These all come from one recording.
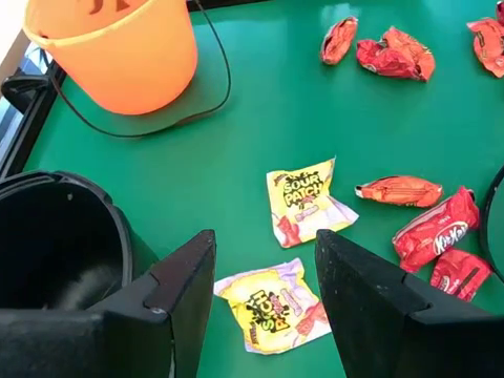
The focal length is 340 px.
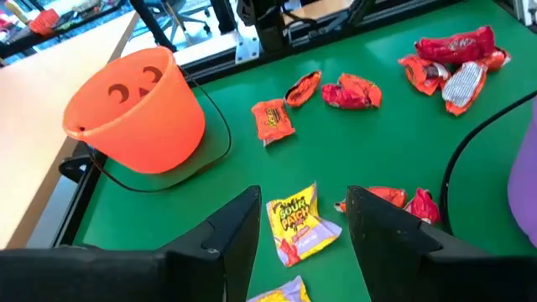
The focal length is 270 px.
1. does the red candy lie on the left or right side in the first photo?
right
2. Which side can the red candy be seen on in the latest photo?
right
